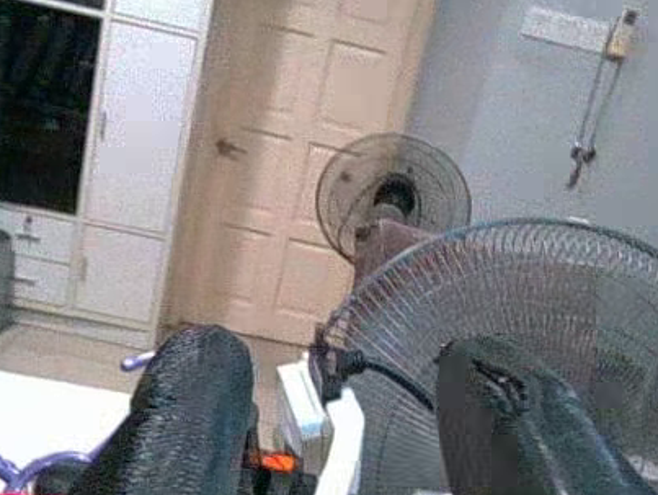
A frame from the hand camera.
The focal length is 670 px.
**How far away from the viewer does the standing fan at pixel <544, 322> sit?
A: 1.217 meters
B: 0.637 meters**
B

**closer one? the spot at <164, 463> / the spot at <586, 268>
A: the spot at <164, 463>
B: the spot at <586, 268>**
A

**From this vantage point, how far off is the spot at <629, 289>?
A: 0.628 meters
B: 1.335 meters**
A

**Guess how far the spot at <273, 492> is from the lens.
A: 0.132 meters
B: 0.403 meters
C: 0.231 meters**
C

